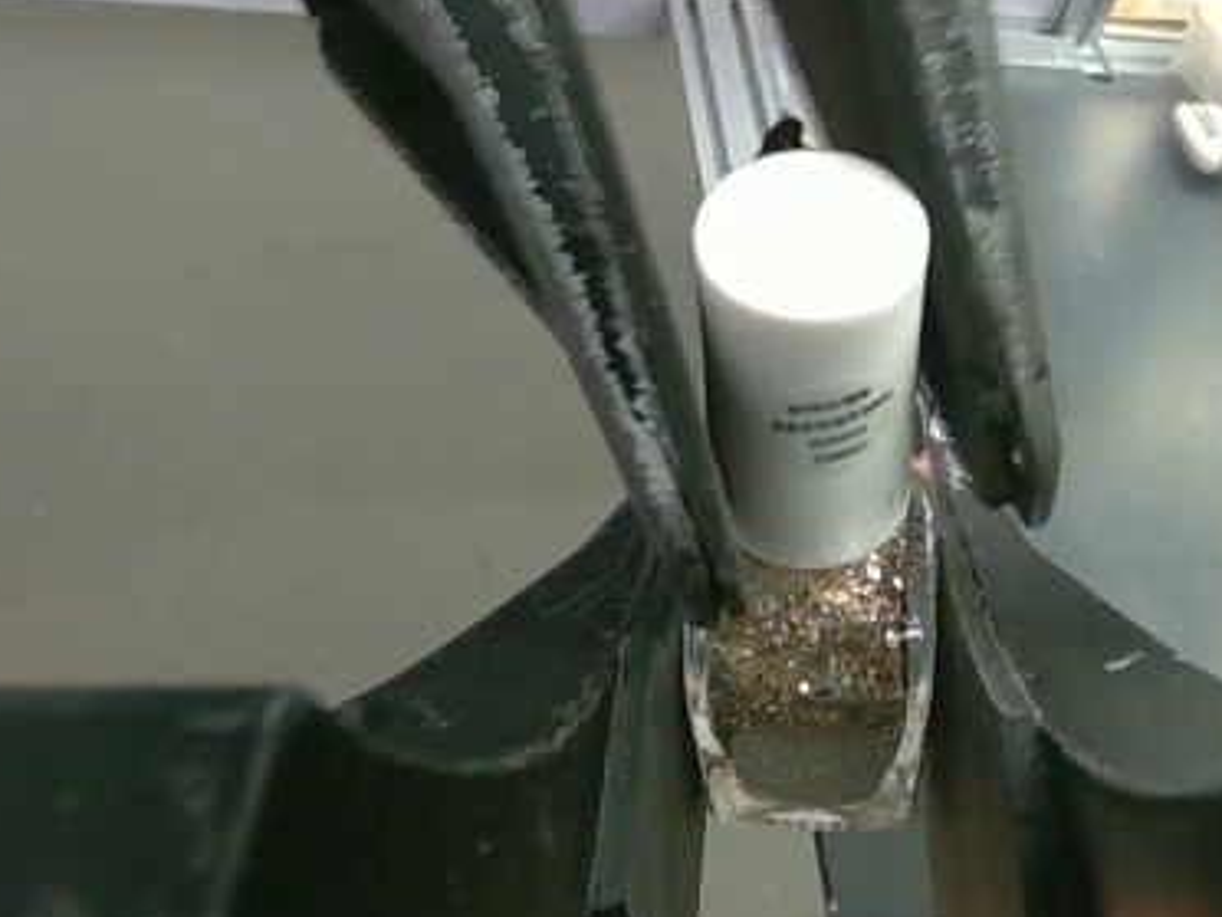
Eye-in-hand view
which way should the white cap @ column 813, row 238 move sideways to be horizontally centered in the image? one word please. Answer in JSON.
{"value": "left"}

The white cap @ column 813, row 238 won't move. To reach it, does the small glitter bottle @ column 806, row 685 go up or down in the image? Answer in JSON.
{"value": "up"}

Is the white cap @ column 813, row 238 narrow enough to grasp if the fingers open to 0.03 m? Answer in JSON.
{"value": true}

